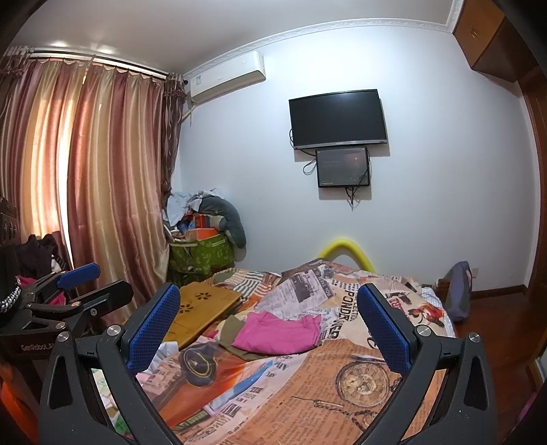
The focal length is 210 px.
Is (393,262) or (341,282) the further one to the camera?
(393,262)

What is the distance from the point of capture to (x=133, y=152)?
1568mm

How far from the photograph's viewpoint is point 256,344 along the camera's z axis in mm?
547

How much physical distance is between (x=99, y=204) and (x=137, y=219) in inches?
15.50

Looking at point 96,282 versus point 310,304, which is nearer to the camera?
point 310,304

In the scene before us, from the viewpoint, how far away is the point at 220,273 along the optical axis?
1.35 m

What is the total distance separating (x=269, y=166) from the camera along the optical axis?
176.7 cm

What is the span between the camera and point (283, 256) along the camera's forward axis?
6.081 ft

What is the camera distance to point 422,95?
107.6 cm

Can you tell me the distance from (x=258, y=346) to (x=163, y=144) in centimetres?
212.9

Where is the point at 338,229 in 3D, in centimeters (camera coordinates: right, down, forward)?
(55.9, 1.8, 160.6)

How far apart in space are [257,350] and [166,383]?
27.8 cm

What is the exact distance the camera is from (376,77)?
121.2cm

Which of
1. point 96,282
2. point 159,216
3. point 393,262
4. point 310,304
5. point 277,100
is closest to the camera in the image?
point 310,304

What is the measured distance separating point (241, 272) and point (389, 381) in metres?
1.08

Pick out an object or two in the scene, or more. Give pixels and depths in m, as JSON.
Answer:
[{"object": "wooden lap tray", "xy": [201, 308], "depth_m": 0.858}]

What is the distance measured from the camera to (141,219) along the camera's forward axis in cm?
162.3

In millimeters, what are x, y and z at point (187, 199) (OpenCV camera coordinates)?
(-842, -295, 2100)
